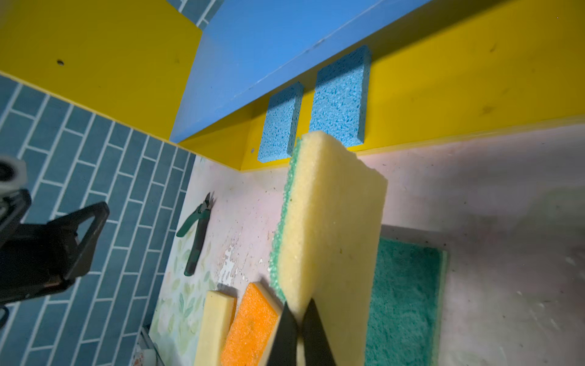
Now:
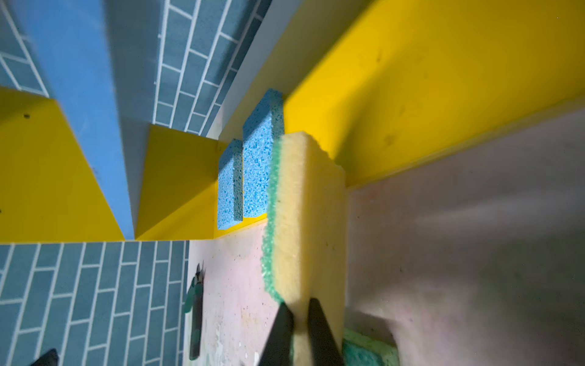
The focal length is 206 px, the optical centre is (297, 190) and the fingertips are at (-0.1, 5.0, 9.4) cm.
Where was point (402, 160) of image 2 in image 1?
[492, 126]
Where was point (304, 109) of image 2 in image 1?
[397, 73]
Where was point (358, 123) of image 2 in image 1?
[456, 93]
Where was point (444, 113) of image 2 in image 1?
[541, 99]
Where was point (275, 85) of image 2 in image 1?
[370, 45]
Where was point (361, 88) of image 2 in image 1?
[466, 68]
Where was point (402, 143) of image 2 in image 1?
[496, 114]
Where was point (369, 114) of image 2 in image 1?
[469, 89]
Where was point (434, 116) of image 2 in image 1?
[532, 99]
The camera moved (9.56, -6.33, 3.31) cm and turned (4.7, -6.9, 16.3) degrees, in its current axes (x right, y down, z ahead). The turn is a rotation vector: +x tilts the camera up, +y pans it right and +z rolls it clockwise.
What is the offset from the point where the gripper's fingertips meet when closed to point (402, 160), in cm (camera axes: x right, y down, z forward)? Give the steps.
Same point in image 1: (492, 126)
Lens distortion: small
Without the rotation = (492, 126) rotated by (-4.7, 6.9, -16.3) degrees = (509, 77)
Shift in x = 509 - 402 = 107 px
Pixels from centre = 509 - 297 = 212 px
Depth = (focal length × move right - pixels from centre × move ahead) / shift = (206 × 9.56 - 212 × 3.31) / 107 = (1969.36 - 701.72) / 107 = 1267.64 / 107 = 11.8 cm
Right of the camera = (x - centre x) × depth / focal length = (402 - 297) × 11.8 / 206 = 6.0 cm
Down from the camera = (y - centre y) × depth / focal length = (160 - 190) × 11.8 / 206 = -1.7 cm
Offset = (right, down, depth) - fingertips = (6.0, -1.7, 11.8) - (-0.1, 5.0, 9.4) = (6.1, -6.7, 2.4) cm
Would closing now pinch that exact spot? no
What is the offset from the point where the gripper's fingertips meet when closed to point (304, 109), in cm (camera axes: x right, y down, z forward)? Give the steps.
Same point in image 1: (397, 73)
Lens distortion: small
Without the rotation = (397, 73) rotated by (-4.7, 6.9, -16.3) degrees = (388, 62)
Shift in x = 388 - 304 = 84 px
Pixels from centre = 388 - 297 = 91 px
Depth = (focal length × move right - pixels from centre × move ahead) / shift = (206 × 9.56 - 91 × 3.31) / 84 = (1969.36 - 301.21) / 84 = 1668.15 / 84 = 19.9 cm
Right of the camera ≈ 0.7 cm
Down from the camera ≈ -7.3 cm
Offset = (right, down, depth) - fingertips = (0.7, -7.3, 19.9) - (-0.1, 5.0, 9.4) = (0.8, -12.3, 10.5) cm
Would closing now pinch that exact spot? no
